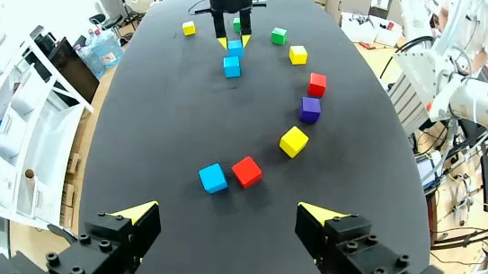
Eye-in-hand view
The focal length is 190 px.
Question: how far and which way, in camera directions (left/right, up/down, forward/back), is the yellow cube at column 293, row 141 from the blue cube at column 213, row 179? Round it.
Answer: Right: 4 inches, up: 2 inches, forward: 0 inches.

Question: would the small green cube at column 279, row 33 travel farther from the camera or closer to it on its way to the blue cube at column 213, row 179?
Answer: Closer.

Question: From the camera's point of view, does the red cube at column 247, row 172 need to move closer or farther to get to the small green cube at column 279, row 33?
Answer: Farther.

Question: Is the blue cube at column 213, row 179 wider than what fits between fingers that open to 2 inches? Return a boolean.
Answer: False

